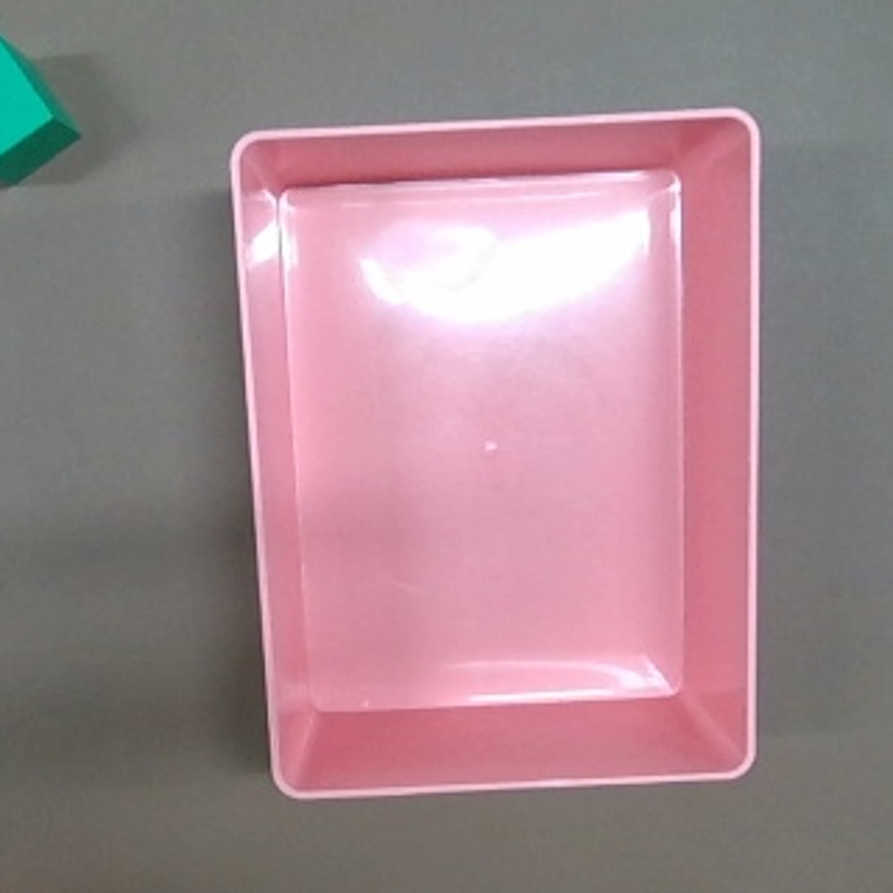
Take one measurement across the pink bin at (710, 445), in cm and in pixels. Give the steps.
Real span ≈ 32.7 cm
Opposite edges: (494, 124), (526, 788)
Span in pixels = sqrt((526 - 494)^2 + (788 - 124)^2) = 665 px
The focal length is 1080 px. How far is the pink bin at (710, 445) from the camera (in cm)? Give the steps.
Depth = focal length * real span / span in pixels = 1080 * 32.7 / 665 = 53.1 cm
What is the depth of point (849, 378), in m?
0.605
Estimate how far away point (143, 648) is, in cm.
63.3
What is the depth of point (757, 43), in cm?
57.5
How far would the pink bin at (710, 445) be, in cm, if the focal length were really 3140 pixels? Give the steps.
Depth = focal length * real span / span in pixels = 3140 * 32.7 / 665 = 154.4 cm
